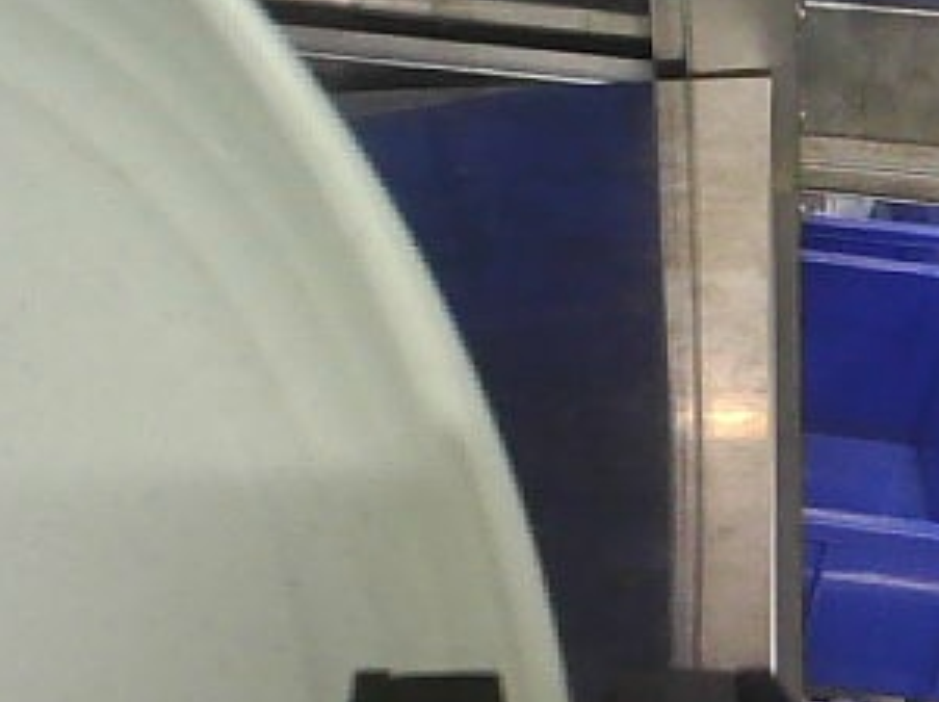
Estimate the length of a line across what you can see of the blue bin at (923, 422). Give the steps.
Actual size ≈ 36.4 cm
Endpoints: (922, 265), (925, 699)
Apparent size = √((925 - 922)² + (699 - 265)²) = 434 px
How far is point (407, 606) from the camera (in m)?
0.126
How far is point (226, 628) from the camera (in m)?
0.138
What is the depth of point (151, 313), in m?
0.138
